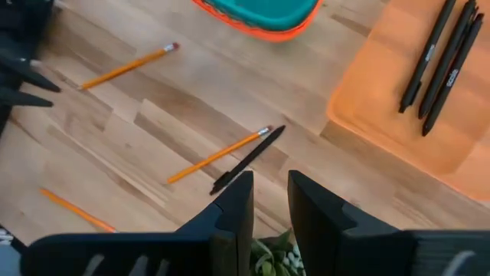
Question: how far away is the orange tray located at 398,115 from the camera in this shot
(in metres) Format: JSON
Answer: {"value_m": 0.305}

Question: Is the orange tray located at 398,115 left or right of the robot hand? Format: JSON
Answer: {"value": "right"}

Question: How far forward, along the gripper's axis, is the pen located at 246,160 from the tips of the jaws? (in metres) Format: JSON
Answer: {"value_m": 0.219}

